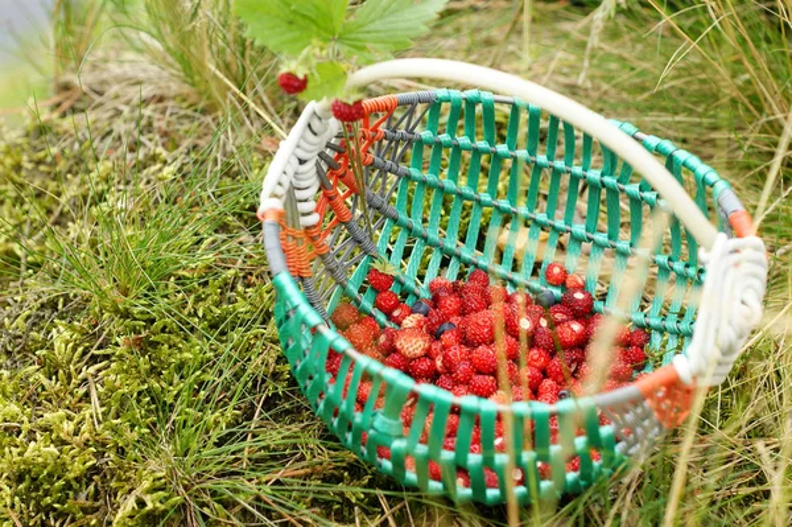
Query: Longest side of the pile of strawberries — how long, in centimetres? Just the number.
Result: 15.4
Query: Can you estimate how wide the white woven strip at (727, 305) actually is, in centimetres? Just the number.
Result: 2.5
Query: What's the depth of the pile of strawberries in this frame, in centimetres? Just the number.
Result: 65.4
